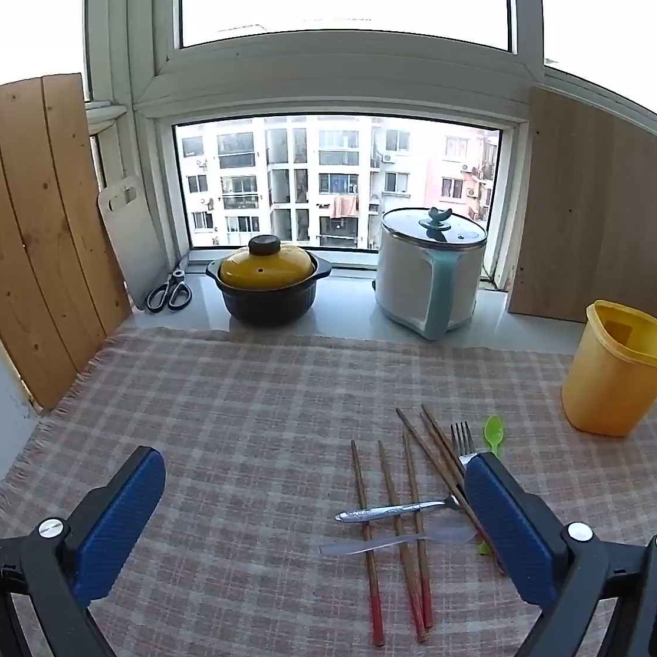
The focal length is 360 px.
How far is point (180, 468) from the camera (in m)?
0.362
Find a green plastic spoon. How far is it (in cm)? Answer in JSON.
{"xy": [494, 425], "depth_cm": 38.7}
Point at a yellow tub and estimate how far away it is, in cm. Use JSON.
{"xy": [619, 393], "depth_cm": 31.1}
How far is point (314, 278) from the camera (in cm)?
53.3
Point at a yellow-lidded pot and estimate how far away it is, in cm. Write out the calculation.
Position in the image: (265, 265)
Endpoints: (222, 262), (312, 262)
Size in the image = 312 - 222 = 90 px
Physical size ≈ 14.2 cm
Distance = focal length * physical size / size in the image = 360 * 14.2 / 90 = 56.8 cm
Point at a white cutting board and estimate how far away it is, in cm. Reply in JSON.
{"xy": [124, 209], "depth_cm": 54.9}
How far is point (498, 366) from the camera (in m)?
0.474
